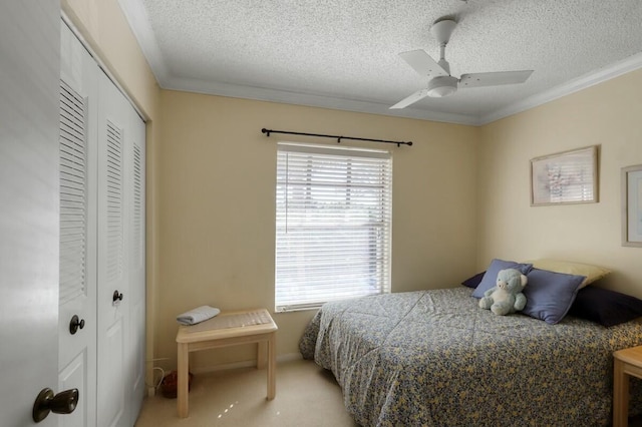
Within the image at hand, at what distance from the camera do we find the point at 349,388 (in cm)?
200

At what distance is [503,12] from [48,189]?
234 centimetres

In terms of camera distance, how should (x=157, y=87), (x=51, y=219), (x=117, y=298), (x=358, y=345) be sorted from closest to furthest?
(x=51, y=219)
(x=117, y=298)
(x=358, y=345)
(x=157, y=87)

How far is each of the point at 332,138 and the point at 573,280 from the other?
237cm

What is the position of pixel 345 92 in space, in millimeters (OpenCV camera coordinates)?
(244, -1201, 2979)

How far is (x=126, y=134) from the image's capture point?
72.4 inches

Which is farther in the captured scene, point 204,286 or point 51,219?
point 204,286

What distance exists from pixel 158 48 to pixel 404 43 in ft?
5.84

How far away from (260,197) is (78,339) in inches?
71.7

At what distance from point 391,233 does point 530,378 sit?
5.86 feet

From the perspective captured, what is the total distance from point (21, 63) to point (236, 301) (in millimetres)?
2464

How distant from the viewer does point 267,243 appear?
289 cm

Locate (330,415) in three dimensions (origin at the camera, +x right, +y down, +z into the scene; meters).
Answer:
(0.07, 1.44, 2.13)

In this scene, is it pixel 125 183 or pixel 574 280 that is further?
pixel 574 280

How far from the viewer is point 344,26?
1938 mm

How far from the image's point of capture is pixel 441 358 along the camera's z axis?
5.52 feet

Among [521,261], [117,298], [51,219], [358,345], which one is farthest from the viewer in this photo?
[521,261]

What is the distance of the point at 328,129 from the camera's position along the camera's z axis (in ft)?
10.2

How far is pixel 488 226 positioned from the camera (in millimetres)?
3588

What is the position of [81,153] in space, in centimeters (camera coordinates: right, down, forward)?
(-102, -25, 128)

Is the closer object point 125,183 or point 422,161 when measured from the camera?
point 125,183

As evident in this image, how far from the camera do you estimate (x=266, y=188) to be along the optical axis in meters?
2.89

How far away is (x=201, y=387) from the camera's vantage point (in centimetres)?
245
